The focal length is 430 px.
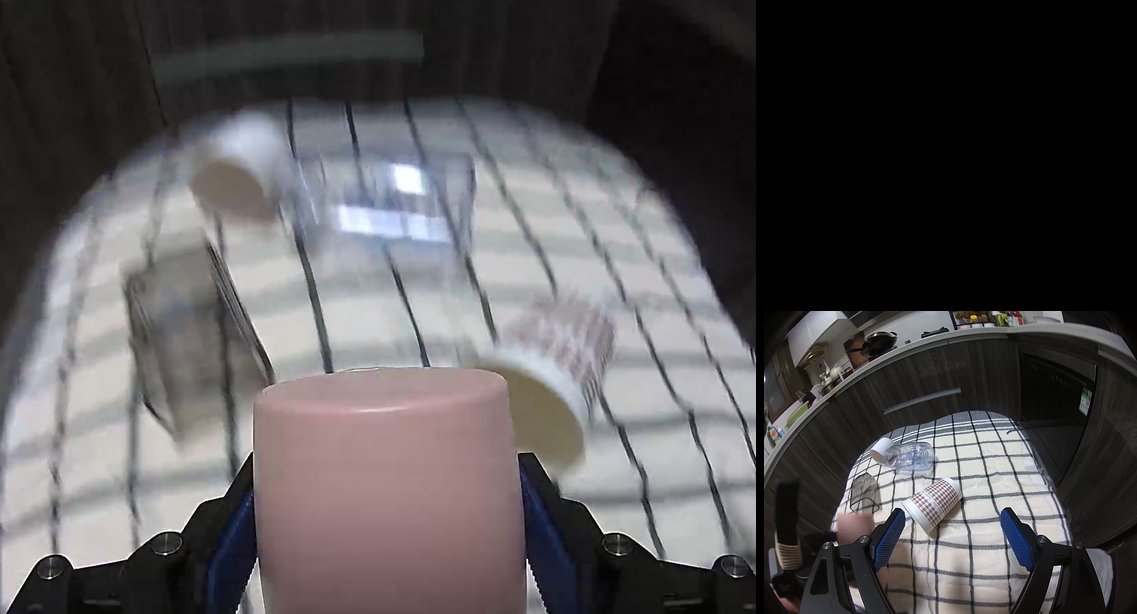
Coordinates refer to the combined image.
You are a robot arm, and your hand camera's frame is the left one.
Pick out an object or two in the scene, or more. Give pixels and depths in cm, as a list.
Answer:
- pink cup [389, 548]: 6.5 cm
- checked cloth [640, 269]: 30.8 cm

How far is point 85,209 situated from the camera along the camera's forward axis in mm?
346

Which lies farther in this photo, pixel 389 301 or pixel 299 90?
pixel 299 90

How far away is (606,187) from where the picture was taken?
37.7 cm

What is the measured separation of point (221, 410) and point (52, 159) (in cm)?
111.3

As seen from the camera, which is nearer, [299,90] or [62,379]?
[62,379]

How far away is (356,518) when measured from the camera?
0.068 meters

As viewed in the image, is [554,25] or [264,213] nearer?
[264,213]

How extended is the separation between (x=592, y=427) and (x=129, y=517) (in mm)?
270

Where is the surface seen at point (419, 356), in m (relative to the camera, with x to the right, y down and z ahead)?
(0.025, 0.029, 0.253)

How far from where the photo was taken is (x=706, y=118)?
0.501m

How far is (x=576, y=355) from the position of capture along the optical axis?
181 mm

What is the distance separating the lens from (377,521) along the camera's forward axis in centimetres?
6.7

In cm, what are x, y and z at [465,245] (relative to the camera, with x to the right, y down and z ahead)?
(6.4, -4.7, 31.3)

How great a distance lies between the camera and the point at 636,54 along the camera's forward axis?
639 mm

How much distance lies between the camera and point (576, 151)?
0.416 meters

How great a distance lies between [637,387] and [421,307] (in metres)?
0.155

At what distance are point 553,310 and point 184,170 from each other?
0.352m
